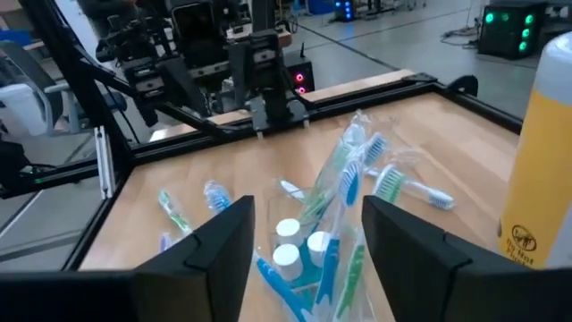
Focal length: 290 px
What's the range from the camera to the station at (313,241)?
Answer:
The depth of the station at (313,241) is 0.247 m.
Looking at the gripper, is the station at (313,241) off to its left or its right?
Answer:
To bring the tool in line with the station at (313,241), nudge it right.
